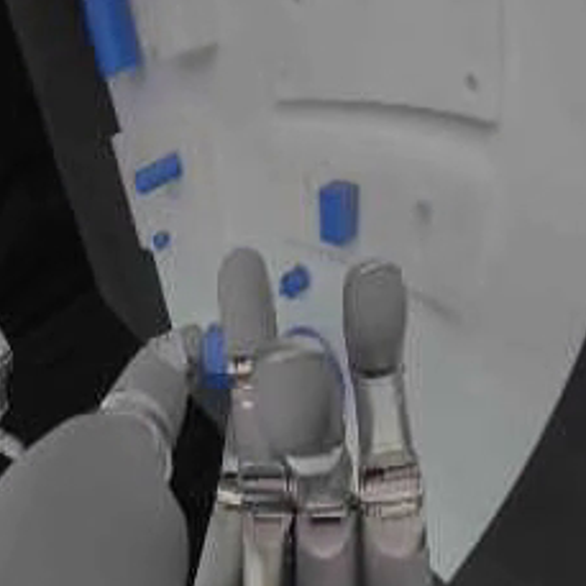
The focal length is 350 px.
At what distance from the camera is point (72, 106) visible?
0.395 metres

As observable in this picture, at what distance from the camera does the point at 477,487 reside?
0.181 meters

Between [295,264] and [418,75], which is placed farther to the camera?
[295,264]

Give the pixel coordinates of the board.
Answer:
(431, 31)

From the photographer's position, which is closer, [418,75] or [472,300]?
[418,75]

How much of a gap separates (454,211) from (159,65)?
219 mm

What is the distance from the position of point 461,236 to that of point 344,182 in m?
0.057

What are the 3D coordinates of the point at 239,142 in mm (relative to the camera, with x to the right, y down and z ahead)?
(-31, -80, 223)

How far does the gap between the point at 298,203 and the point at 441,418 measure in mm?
125

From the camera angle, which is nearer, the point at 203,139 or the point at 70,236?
the point at 203,139

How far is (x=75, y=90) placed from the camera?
0.372m

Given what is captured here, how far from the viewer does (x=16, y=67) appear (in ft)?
2.603

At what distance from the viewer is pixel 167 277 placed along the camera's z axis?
1.243 ft

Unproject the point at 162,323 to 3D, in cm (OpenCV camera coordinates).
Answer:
(-18.5, 3.2, 47.3)

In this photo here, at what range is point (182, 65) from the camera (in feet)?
0.745

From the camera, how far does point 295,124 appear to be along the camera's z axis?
188 mm

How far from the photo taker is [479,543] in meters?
0.192

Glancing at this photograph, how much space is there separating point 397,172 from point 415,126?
0.060ft
